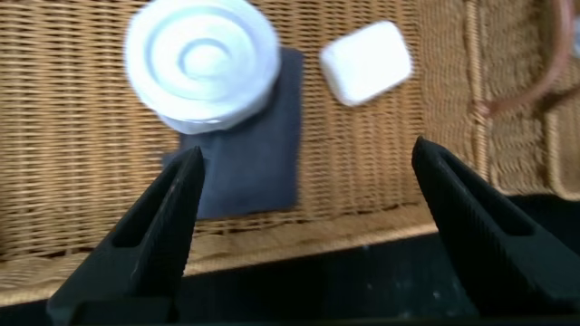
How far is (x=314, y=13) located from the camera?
0.28 m

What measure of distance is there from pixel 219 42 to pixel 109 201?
0.15 metres

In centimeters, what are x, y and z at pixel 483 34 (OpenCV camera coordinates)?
(19.8, -12.6, 28.8)

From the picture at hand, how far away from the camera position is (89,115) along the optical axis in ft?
0.73

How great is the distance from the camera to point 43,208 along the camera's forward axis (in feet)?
0.70

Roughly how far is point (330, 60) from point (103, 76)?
0.606ft

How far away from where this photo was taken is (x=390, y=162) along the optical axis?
296mm

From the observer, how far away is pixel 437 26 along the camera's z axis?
284 millimetres

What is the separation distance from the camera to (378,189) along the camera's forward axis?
0.29 meters

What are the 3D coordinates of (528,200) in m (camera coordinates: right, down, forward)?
(0.301, 0.048, 0.356)

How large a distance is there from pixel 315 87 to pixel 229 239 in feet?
0.51

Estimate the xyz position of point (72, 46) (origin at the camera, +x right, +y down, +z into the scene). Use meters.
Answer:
(-0.160, -0.088, 0.220)

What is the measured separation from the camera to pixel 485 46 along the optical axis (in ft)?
0.96

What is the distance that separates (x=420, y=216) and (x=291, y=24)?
20.8 cm

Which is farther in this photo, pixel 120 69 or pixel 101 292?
pixel 120 69

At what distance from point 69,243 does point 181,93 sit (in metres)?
0.14

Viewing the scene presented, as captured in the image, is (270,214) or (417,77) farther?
(417,77)

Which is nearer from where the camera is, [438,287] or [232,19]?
[232,19]

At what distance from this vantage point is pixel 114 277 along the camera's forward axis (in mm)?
65

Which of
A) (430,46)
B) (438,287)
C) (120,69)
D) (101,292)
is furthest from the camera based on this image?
(438,287)

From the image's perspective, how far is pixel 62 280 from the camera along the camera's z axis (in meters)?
0.17

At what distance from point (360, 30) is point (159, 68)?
17.4cm

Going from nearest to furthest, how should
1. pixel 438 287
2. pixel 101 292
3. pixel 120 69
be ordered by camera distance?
pixel 101 292 → pixel 120 69 → pixel 438 287
